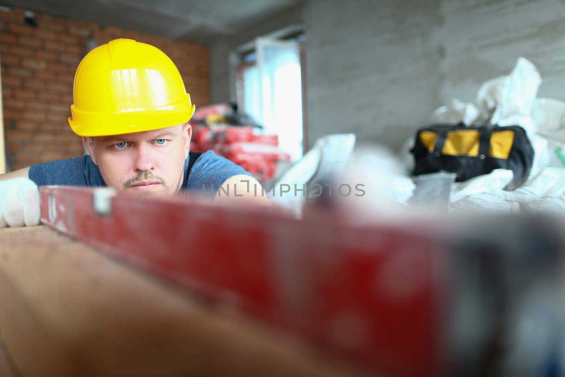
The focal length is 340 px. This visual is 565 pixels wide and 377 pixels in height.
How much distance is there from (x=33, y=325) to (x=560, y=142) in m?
2.89

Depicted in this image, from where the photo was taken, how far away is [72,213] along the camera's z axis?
1.95ft

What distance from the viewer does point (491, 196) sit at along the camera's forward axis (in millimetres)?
1809

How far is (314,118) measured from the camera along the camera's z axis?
4891 mm

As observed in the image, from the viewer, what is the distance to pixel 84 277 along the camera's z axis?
0.38 metres

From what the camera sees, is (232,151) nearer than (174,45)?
Yes

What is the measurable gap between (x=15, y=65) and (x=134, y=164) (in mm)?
5358

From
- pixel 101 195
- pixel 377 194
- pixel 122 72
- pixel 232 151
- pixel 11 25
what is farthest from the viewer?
pixel 11 25

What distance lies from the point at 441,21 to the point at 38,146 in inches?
220

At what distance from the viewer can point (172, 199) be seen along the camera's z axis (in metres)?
0.36

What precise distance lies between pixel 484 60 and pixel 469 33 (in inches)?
12.8

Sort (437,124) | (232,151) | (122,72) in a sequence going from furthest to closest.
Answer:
(232,151)
(437,124)
(122,72)

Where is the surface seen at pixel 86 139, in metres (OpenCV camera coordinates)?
(-0.65, -0.16, 1.12)

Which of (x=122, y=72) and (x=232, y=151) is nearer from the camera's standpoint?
(x=122, y=72)

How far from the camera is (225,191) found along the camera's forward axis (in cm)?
96

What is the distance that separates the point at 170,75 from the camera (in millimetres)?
1047

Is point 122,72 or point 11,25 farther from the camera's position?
point 11,25

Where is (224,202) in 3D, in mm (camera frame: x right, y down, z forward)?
(-55, 14, 318)

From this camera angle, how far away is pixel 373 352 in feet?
0.67

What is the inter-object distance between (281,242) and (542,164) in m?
2.52

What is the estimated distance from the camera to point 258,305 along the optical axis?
26cm

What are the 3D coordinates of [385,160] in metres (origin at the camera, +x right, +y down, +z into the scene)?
(0.96, -0.26, 3.12)

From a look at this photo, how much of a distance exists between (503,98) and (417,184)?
90 cm
